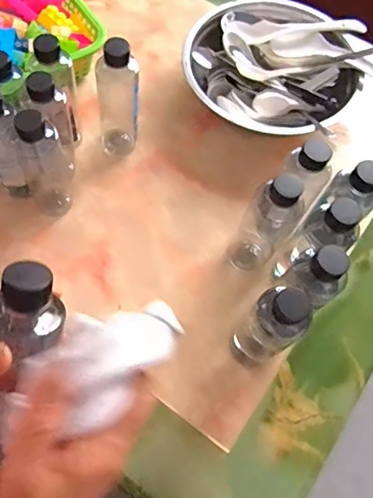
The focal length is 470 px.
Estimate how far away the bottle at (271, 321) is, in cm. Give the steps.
Endpoints: (298, 288), (245, 365)
Real size: about 9.8 cm
Apparent size = sqrt((298 - 245)^2 + (365 - 288)^2) = 93 px
Depth = focal length * real size / apparent size = 470 * 9.8 / 93 = 49.5 cm
